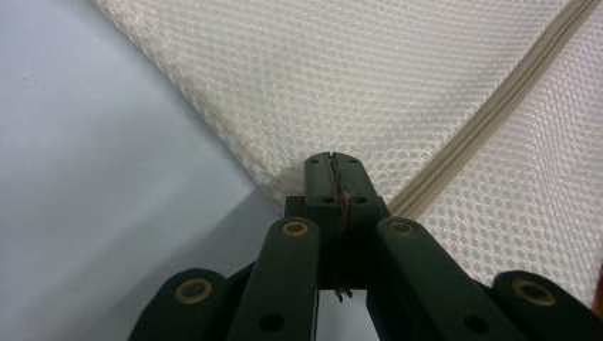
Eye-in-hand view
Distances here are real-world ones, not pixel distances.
### The spot at (67, 296) from the spot at (408, 31), distance? Answer in a sentence.
Taking depth into account, the spot at (67, 296) and the spot at (408, 31) are 6.4 inches apart.

### Does this frame include the zipper? Answer yes or no.
Yes.

### Which would the camera see as farther away: the spot at (307, 80) or the spot at (276, 316)? Answer in a sentence.
Between the spot at (307, 80) and the spot at (276, 316), the object deeper in the scene is the spot at (307, 80).

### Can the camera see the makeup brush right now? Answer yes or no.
No.

